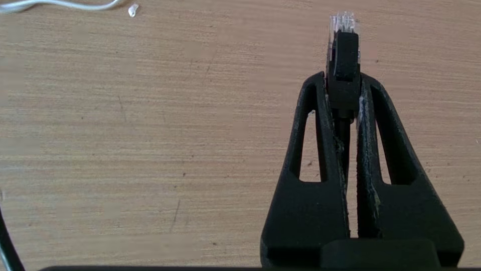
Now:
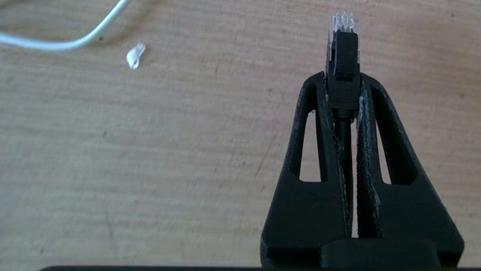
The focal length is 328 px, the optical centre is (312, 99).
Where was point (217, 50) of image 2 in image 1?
[180, 6]
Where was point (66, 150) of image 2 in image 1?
[95, 58]
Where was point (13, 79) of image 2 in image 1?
[66, 21]
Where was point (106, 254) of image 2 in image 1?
[118, 114]
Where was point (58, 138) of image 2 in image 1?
[91, 52]
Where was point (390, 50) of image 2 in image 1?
[280, 4]
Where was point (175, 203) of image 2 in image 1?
[158, 86]
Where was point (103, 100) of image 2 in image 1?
[116, 32]
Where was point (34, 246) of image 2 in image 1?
[78, 109]
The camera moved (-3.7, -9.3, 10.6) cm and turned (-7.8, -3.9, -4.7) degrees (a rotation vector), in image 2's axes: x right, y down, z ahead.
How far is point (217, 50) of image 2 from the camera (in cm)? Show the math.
Match in image 1: (180, 6)
Lens distortion: small
Corrected for the turn = (180, 6) rotated by (7.8, 3.9, 4.7) degrees = (209, -52)
Disparity in y = -52 − 50 = -102 px
Pixels from centre = -52 − 99 = -151 px
Depth = (focal length × move down − pixels from centre × move ahead) ÷ disparity = (328 × (-9.3) − (-151) × 10.6) ÷ (-102) = (-3050.4 − (-1600.6)) ÷ (-102) = -1449.8 ÷ (-102) = 14.2 cm
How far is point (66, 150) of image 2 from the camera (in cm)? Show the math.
Match in image 1: (95, 58)
Lens distortion: small
Corrected for the turn = (95, 58) rotated by (7.8, 3.9, 4.7) degrees = (126, -2)
Disparity in y = -2 − 150 = -152 px
Pixels from centre = -2 − 99 = -101 px
Depth = (focal length × move down − pixels from centre × move ahead) ÷ disparity = (328 × (-9.3) − (-101) × 10.6) ÷ (-152) = (-3050.4 − (-1070.6)) ÷ (-152) = -1979.8 ÷ (-152) = 13.0 cm
